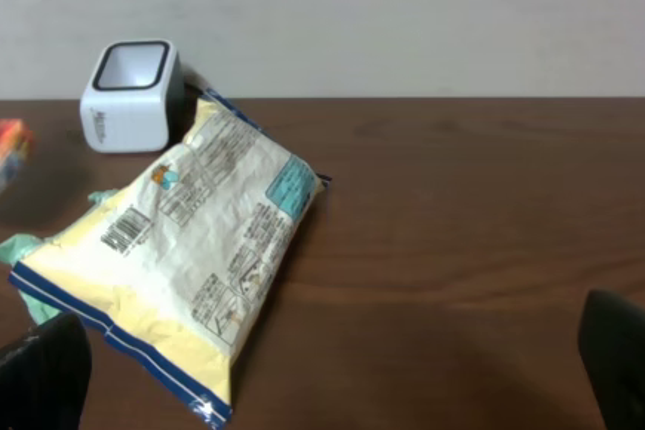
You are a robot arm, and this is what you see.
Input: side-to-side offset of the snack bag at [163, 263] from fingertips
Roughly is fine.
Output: Just about 9 centimetres left.
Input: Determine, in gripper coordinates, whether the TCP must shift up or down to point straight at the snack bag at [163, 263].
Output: You'd move down.
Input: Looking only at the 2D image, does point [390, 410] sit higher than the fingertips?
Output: No.
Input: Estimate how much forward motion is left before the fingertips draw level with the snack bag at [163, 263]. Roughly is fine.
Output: I'd say 14 centimetres.
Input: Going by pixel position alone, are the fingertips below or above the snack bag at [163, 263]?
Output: The fingertips appear below the snack bag at [163, 263] in the image.
